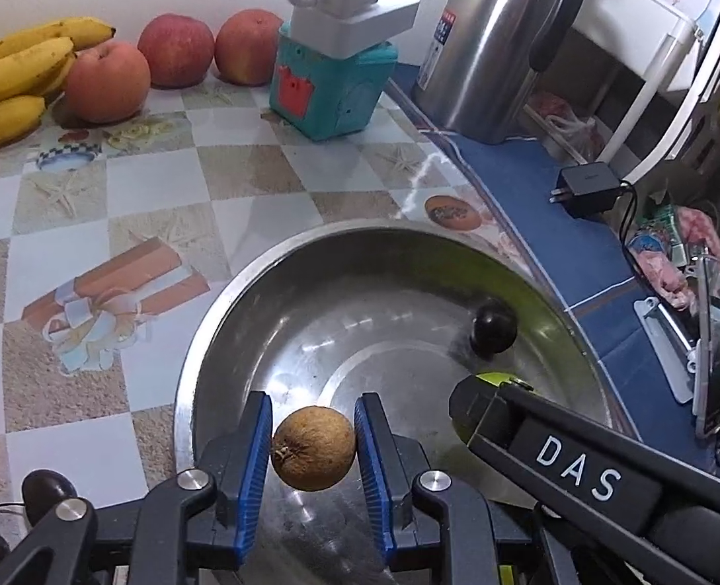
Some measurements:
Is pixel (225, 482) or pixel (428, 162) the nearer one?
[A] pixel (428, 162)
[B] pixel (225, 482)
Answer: [B]
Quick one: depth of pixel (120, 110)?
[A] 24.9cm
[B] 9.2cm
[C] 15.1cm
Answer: [A]
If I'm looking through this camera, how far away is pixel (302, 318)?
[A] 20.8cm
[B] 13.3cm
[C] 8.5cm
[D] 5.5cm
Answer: [A]
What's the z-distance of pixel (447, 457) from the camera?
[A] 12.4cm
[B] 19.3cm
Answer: [B]
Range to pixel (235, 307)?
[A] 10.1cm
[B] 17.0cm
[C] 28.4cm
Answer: [B]
